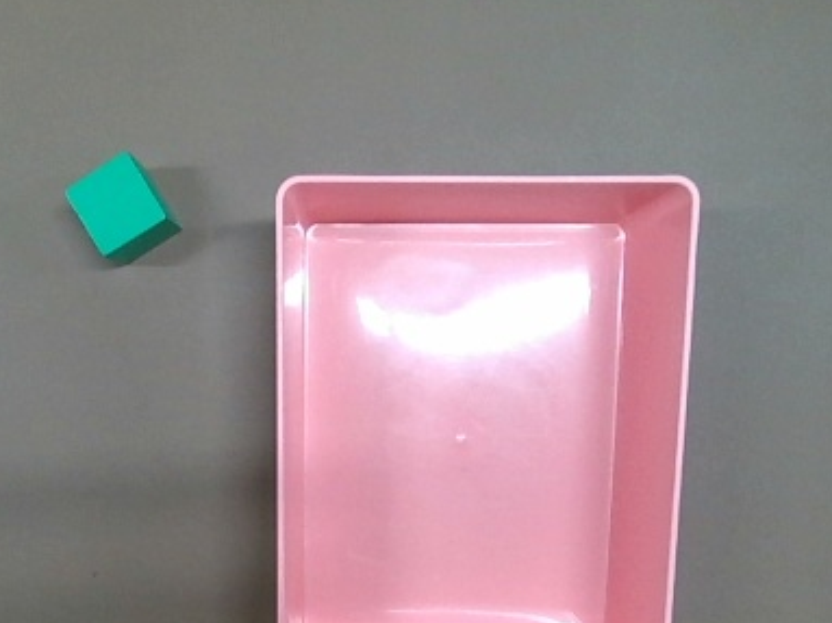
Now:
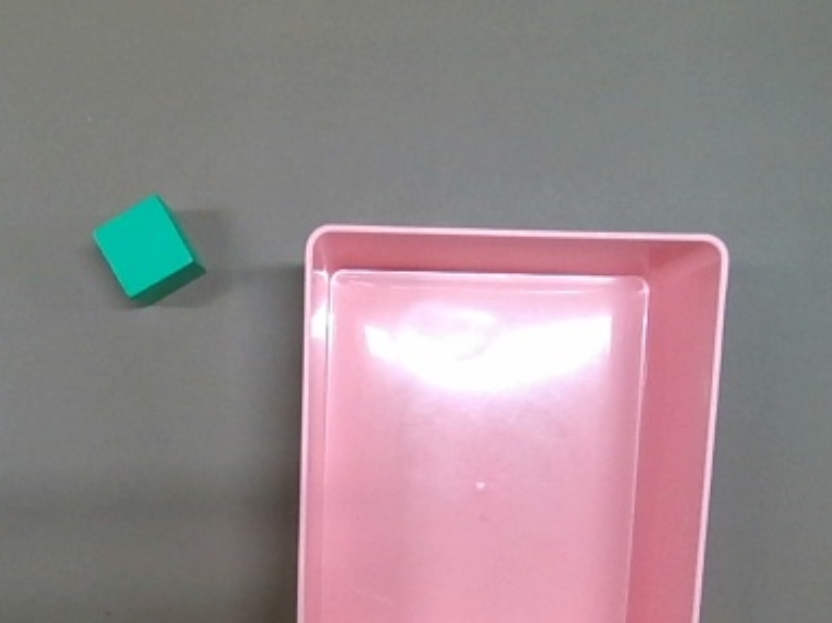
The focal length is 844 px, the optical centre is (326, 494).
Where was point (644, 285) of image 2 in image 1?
[620, 232]
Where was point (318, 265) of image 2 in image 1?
[290, 219]
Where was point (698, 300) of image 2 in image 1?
[671, 244]
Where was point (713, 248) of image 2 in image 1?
[685, 190]
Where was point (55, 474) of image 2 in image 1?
[37, 436]
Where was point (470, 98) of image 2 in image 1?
[442, 46]
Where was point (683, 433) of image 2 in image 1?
[659, 378]
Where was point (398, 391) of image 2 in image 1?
[376, 345]
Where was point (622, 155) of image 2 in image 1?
[596, 100]
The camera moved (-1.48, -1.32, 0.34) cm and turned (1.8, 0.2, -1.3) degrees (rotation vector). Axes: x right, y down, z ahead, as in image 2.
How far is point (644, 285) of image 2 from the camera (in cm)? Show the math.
In image 1: (620, 232)
Lens distortion: small
With the camera's turn undone = (620, 232) rotated by (-1.8, -0.2, 1.3) degrees = (620, 268)
Parallax in x = 620 − 644 = -24 px
Pixels from centre = 620 − 326 = 294 px
Depth = (focal length × move right − pixels from centre × move ahead) ÷ parallax = (844 × (-1.48) − 294 × 0.34) ÷ (-24) = (-1249.12 − 99.96) ÷ (-24) = -1349.08 ÷ (-24) = 56.2 cm
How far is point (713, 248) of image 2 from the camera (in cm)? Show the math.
In image 1: (685, 190)
Lens distortion: small
With the camera's turn undone = (685, 190) rotated by (-1.8, -0.2, 1.3) degrees = (684, 228)
Parallax in x = 684 − 713 = -29 px
Pixels from centre = 684 − 326 = 358 px
Depth = (focal length × move right − pixels from centre × move ahead) ÷ parallax = (844 × (-1.48) − 358 × 0.34) ÷ (-29) = (-1249.12 − 121.72) ÷ (-29) = -1370.84 ÷ (-29) = 47.3 cm
